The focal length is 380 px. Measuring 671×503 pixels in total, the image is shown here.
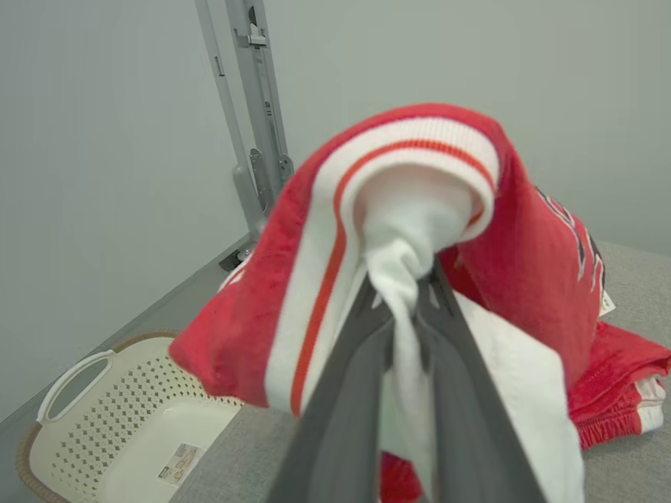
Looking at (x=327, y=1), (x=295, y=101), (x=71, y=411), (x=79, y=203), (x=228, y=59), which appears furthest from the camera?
(x=295, y=101)

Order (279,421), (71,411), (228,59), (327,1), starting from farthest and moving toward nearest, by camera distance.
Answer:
(228,59)
(327,1)
(71,411)
(279,421)

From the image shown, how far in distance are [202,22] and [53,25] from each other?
244mm

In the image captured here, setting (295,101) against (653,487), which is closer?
(653,487)

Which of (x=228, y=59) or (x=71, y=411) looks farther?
(x=228, y=59)

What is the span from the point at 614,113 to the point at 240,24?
2.296 ft

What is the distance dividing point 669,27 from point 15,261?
0.939 m

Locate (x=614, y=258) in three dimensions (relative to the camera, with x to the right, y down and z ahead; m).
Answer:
(0.275, 0.007, 0.332)

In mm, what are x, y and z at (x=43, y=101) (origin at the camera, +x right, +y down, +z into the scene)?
(-385, -199, 536)

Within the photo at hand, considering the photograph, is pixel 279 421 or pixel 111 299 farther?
pixel 111 299

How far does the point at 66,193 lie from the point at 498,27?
0.691 meters

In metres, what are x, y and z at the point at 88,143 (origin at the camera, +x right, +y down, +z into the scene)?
(-0.360, -0.160, 0.594)

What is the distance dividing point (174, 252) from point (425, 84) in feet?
1.866

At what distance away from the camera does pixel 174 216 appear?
2.454 feet

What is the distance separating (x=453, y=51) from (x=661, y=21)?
0.966ft

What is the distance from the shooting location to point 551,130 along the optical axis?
56.8cm

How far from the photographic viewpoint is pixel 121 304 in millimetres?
707

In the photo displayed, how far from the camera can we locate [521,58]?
21.22 inches

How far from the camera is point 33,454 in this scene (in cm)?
48.1

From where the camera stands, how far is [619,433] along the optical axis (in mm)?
183

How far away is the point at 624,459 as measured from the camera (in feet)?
0.626

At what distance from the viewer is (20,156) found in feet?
1.751

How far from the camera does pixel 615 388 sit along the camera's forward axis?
0.620ft
